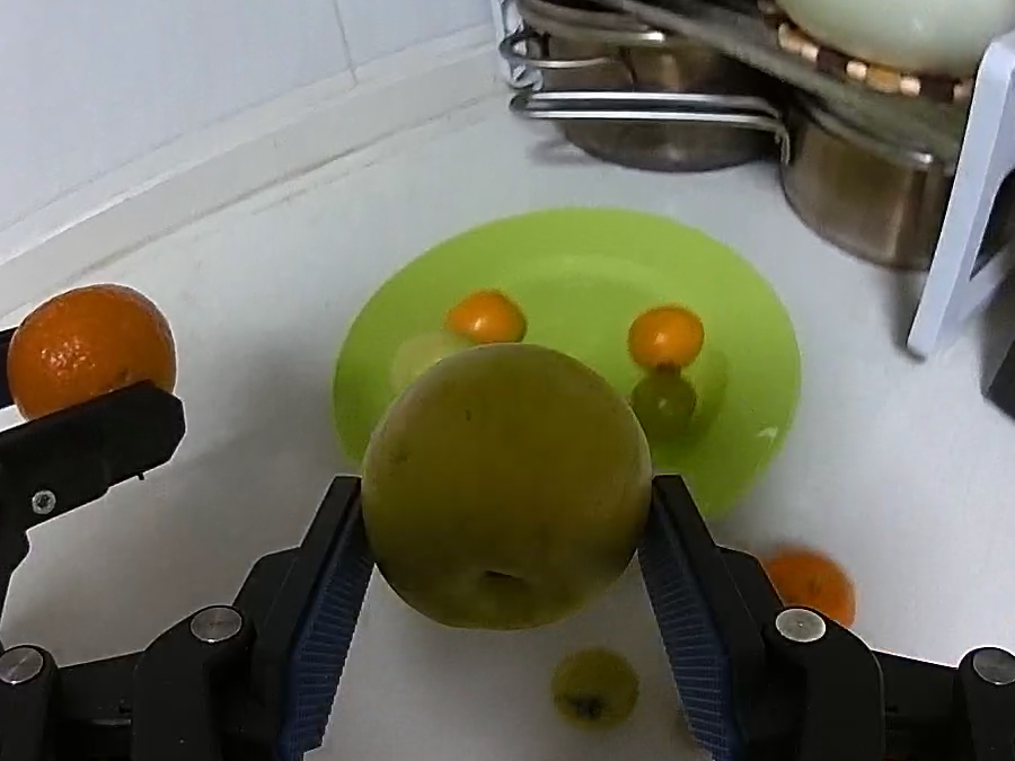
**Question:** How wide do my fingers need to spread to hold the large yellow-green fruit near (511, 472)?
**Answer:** Roughly 0.044 meters

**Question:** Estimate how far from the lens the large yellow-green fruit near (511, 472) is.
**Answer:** Roughly 0.096 meters

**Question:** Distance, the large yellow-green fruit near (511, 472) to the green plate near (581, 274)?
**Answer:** Roughly 0.292 meters

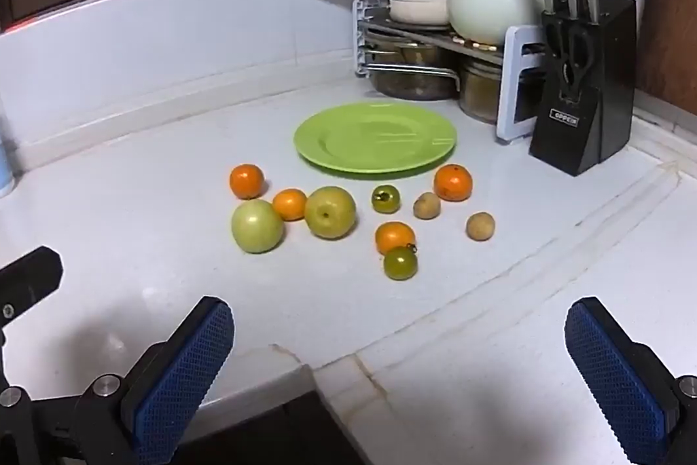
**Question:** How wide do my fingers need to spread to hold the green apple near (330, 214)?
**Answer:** Roughly 0.047 meters

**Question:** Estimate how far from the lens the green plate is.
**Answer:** Roughly 0.569 meters

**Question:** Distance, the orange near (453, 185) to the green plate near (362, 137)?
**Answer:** Roughly 0.191 meters

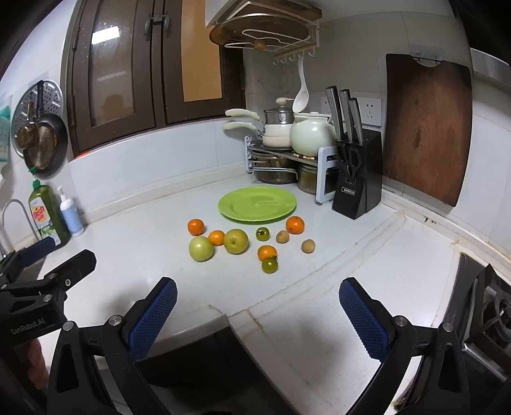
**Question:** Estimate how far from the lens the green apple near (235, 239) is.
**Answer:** Roughly 0.372 meters

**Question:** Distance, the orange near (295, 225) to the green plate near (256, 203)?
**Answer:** Roughly 0.184 meters

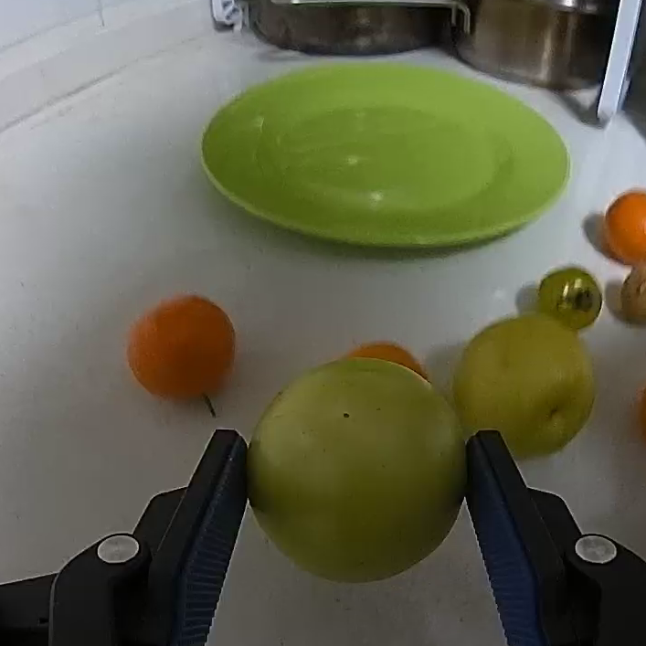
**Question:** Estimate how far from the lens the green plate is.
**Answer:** Roughly 0.334 meters

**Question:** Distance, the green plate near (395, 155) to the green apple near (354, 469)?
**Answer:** Roughly 0.263 meters

